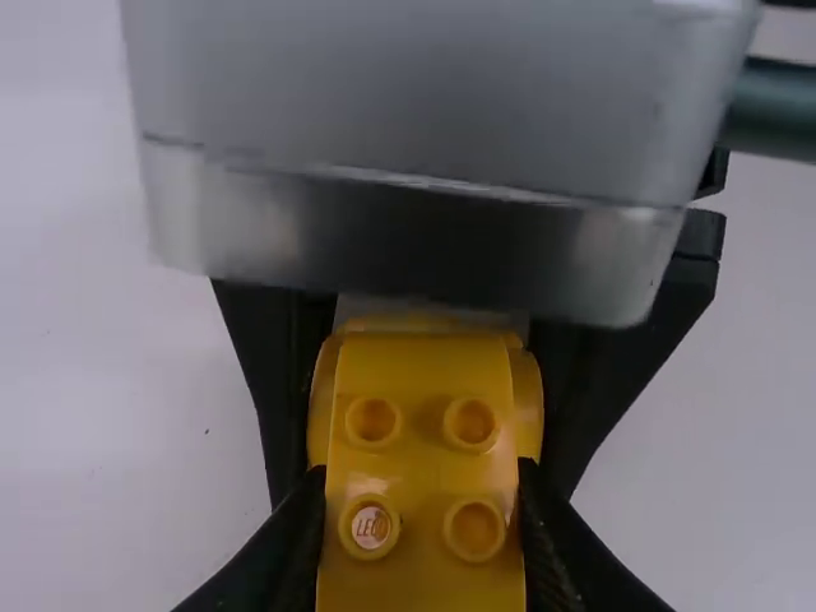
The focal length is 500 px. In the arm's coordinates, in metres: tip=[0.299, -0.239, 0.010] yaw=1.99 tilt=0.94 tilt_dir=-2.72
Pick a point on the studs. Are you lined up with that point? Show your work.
Studs: pixel (471, 425)
Going straight down, the gripper lands at: (421, 491)
Error right in the picture ≈ 0.008 m
Error up in the picture ≈ 0.008 m
Picture right, in the arm's axes = (cos(yaw), sin(yaw)) = (cos(1.99), sin(1.99)) = (-0.407, 0.913)
Picture up, in the arm's axes = (-sin(yaw), cos(yaw)) = (-0.913, -0.407)
Move = error right × picture right + error up × picture up = 0.008 × (-0.407, 0.913) + 0.008 × (-0.913, -0.407) = (-0.011, 0.004) m
Target = tip + move = (0.299, -0.239) + (-0.011, 0.004) = (0.288, -0.235) m
Length of the move = √((-0.011)² + 0.004²) = 0.012 m
Lined up (within 0.02 m)? 0.012 < 0.02, so yes
